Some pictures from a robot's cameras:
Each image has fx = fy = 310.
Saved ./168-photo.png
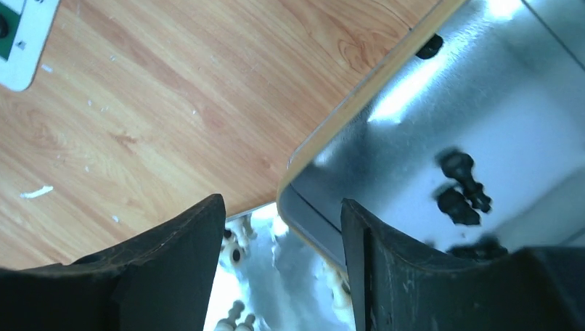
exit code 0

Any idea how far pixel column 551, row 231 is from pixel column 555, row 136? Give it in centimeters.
7.0

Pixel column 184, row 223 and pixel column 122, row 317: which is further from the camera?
pixel column 184, row 223

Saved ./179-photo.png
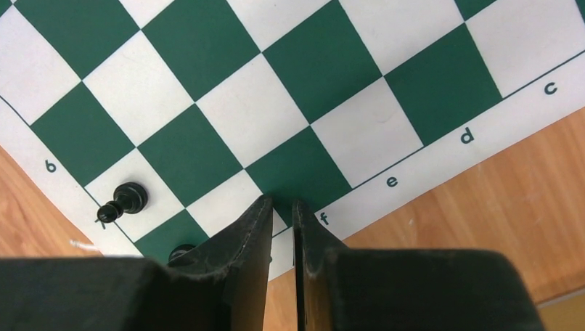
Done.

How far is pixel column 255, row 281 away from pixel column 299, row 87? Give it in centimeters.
8.1

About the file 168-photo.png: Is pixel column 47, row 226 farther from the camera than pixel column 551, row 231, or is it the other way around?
pixel column 47, row 226

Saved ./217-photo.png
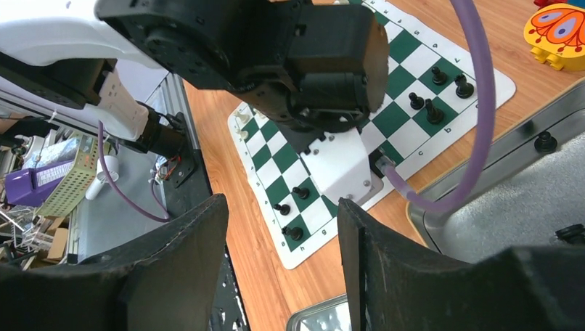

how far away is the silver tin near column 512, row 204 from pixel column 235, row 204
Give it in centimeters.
37.5

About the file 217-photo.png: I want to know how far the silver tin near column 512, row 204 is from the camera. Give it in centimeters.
27.7

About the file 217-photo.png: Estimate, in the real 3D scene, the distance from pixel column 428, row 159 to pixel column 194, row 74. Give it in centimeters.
25.8

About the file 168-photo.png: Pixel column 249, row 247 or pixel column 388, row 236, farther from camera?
pixel column 249, row 247

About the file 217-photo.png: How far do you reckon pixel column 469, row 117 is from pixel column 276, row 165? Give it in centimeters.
26.8

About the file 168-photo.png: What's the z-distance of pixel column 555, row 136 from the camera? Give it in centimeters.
20.1

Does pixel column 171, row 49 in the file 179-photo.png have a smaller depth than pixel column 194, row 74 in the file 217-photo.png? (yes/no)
Yes

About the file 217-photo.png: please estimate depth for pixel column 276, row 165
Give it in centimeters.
48.1

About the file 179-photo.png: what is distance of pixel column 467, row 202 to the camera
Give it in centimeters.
14.6

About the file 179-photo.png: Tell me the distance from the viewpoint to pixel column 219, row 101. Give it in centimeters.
13.8

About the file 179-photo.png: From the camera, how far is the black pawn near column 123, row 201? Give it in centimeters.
14.8

